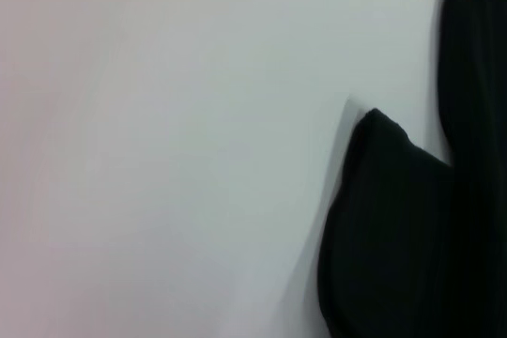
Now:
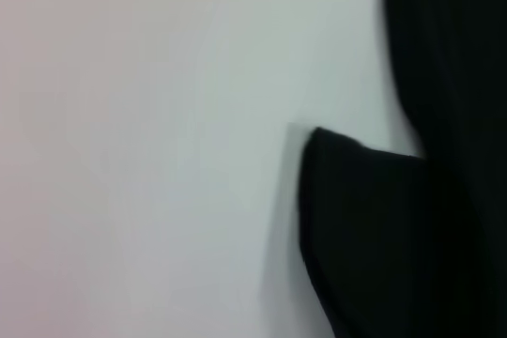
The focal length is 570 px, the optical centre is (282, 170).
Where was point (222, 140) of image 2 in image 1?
[290, 96]
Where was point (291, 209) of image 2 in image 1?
[335, 178]
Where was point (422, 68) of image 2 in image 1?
[465, 86]
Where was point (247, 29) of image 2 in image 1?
[329, 3]
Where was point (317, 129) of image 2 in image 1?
[374, 110]
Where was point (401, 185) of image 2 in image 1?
[429, 185]
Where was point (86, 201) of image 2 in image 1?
[169, 113]
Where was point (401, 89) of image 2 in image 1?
[443, 100]
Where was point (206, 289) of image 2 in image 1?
[253, 227]
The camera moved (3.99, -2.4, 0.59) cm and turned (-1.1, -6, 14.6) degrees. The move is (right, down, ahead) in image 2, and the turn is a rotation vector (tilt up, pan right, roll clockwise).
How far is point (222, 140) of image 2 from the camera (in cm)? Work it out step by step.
Match in image 1: (290, 96)
Lens distortion: small
Without the rotation = (290, 96) rotated by (1.1, 6, -14.6) degrees = (329, 77)
Shift in x = 329 - 222 = 107 px
Pixels from centre = 329 - 282 = 47 px
Depth = (focal length · move right - pixels from centre · move ahead) / shift = (570 · 3.99 - 47 · 0.59) / 107 = (2274.3 - 27.73) / 107 = 2246.57 / 107 = 21.0 cm
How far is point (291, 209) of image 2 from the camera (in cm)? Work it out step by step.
Match in image 1: (335, 178)
Lens distortion: small
Without the rotation = (335, 178) rotated by (1.1, 6, -14.6) degrees = (394, 146)
Shift in x = 394 - 291 = 103 px
Pixels from centre = 394 - 282 = 112 px
Depth = (focal length · move right - pixels from centre · move ahead) / shift = (570 · 3.99 - 112 · 0.59) / 103 = (2274.3 - 66.08) / 103 = 2208.22 / 103 = 21.4 cm
